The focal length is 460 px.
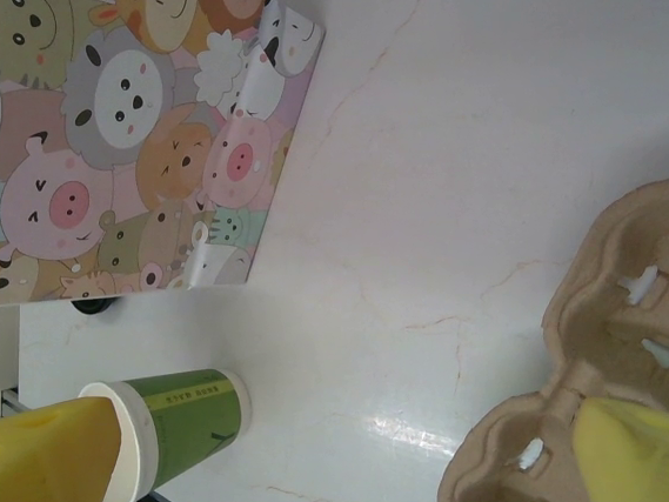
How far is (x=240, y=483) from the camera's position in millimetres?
394

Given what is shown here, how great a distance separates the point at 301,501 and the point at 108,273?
0.224 m

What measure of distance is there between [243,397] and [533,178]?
0.276 m

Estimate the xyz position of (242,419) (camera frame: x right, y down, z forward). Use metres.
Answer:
(-0.075, 0.137, 0.375)

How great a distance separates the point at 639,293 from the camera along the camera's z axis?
0.219m

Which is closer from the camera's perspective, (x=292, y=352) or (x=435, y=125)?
(x=435, y=125)

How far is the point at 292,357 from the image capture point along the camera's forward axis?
1.173 feet

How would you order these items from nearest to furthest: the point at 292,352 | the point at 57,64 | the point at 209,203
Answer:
the point at 57,64 → the point at 209,203 → the point at 292,352

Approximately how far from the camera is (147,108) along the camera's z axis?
25.9 centimetres

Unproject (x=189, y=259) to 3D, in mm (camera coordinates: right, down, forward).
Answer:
(-104, 6, 334)

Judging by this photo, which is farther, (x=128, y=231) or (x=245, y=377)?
(x=245, y=377)

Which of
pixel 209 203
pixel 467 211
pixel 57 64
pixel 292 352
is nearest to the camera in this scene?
pixel 57 64

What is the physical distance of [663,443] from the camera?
0.070 meters

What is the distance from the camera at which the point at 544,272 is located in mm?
249

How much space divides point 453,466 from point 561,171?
16.5 centimetres

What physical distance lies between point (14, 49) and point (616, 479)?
0.254 meters

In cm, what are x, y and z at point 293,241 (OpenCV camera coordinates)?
(-3.2, -0.7, 35.7)

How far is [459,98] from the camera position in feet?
0.914

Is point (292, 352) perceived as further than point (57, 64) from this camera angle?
Yes

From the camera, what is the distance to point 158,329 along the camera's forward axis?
464 millimetres

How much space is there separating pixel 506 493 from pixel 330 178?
8.97 inches

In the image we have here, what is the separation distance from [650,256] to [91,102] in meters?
0.283

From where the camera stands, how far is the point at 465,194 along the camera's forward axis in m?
0.276
